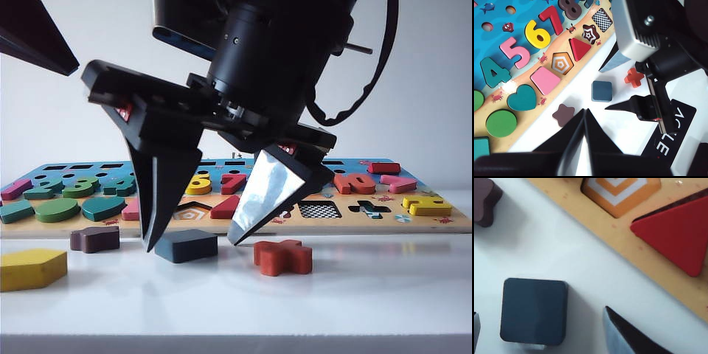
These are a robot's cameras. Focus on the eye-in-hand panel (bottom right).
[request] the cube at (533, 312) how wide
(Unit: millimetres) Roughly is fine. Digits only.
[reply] 33
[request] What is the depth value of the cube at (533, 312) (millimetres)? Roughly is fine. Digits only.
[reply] 131
